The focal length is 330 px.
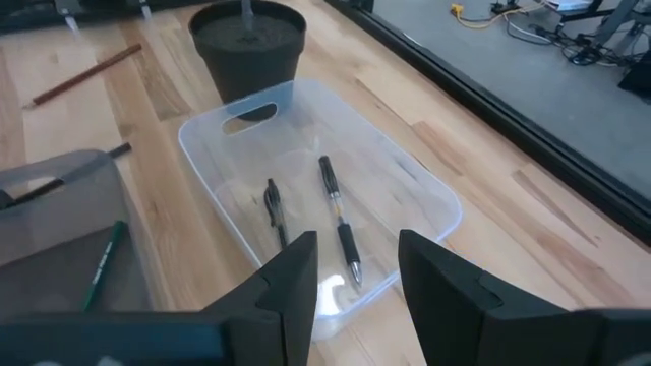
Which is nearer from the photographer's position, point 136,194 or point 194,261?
point 194,261

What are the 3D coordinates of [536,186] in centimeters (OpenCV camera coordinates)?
(22.9, 0.2, 35.7)

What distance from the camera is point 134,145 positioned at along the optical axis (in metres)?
0.352

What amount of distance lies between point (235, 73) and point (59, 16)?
1.236ft

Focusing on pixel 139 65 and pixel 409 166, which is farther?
pixel 139 65

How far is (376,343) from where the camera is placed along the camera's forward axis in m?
0.243

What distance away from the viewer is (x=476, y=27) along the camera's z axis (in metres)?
2.556

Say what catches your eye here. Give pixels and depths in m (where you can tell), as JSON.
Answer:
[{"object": "green pencil", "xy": [102, 264], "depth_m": 0.259}, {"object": "pot", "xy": [247, 41], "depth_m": 0.341}, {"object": "clear bin", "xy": [422, 193]}]

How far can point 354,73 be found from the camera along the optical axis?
0.472 meters

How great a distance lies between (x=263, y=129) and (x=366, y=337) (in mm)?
202

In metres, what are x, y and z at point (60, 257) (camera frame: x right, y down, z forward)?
(-0.216, 0.059, 0.265)

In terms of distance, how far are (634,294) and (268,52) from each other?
1.286ft

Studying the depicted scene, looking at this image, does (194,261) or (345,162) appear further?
(345,162)

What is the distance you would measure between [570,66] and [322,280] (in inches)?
109.49

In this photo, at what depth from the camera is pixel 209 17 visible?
0.360 metres

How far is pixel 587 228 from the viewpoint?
0.325 metres

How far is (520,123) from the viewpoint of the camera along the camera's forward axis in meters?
0.398

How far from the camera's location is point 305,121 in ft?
1.112
